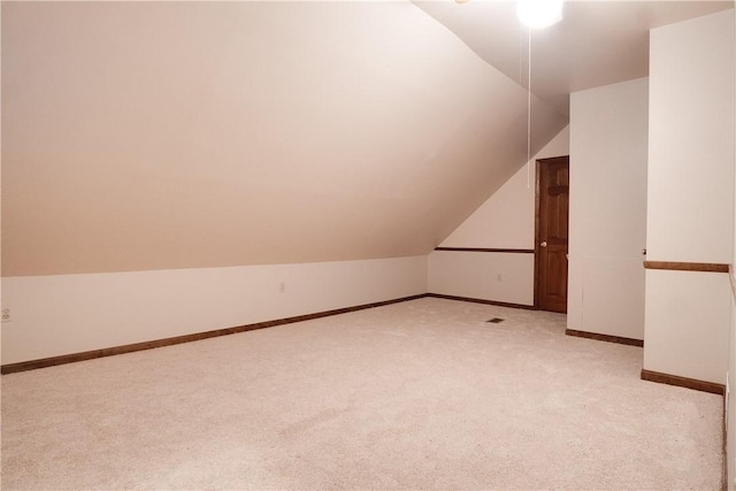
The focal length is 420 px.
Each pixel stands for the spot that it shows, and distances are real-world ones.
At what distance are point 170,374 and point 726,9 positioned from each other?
4.58 metres

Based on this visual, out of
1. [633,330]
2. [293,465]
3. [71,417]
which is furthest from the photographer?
[633,330]

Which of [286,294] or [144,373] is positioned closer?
[144,373]

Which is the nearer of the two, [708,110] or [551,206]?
[708,110]

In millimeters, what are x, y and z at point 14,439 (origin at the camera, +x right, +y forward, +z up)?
(-1765, 2092, -970)

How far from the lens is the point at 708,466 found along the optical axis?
1880 millimetres

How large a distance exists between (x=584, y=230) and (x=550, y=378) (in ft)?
6.25

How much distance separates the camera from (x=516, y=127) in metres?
4.89

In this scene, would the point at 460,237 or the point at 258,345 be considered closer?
the point at 258,345

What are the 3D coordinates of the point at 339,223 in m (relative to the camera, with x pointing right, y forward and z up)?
(-0.32, 4.82, 0.25)

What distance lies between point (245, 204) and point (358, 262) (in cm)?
238

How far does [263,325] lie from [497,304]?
11.0ft

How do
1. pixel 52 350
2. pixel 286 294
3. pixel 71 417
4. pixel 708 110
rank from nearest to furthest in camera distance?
pixel 71 417 → pixel 708 110 → pixel 52 350 → pixel 286 294

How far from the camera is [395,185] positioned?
15.4ft

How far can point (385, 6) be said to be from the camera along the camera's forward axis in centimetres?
270

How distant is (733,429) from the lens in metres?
1.54

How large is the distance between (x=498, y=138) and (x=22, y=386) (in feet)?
16.1

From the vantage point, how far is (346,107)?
3.35 m

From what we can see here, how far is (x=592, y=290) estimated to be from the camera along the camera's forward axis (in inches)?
167

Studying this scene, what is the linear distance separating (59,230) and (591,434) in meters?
3.70

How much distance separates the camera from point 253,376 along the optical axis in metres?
3.05

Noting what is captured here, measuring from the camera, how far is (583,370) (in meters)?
3.19

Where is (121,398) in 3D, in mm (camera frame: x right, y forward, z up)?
(-1552, 2637, -962)
